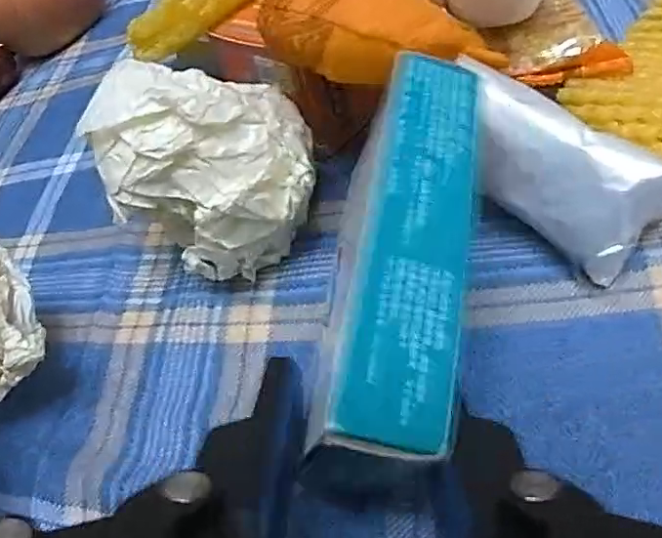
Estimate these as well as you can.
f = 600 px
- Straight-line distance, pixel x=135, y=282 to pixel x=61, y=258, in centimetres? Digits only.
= 4.2
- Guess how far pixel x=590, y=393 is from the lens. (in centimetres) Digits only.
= 12.8
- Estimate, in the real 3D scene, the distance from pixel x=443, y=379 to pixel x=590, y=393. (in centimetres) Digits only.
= 5.5
